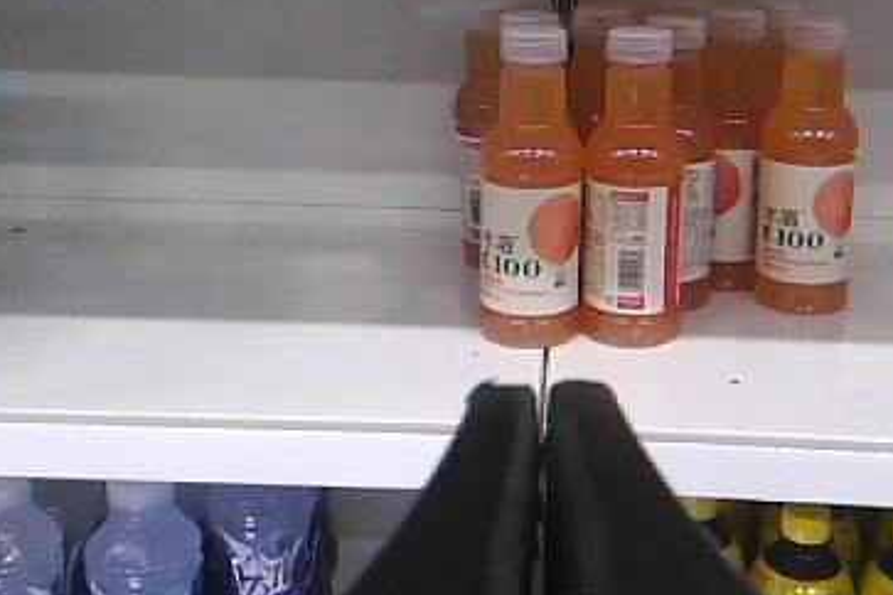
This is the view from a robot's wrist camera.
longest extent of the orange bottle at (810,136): 19.2 centimetres
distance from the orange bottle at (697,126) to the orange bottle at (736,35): 8.3 centimetres
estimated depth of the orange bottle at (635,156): 73.0 centimetres
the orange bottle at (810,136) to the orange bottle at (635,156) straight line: 13.3 centimetres
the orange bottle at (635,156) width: 5.6 centimetres
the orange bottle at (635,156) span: 19.5 centimetres
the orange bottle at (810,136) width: 5.8 centimetres
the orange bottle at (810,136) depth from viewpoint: 78.8 centimetres
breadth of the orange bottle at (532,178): 6.0 centimetres
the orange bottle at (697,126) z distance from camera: 78.3 centimetres
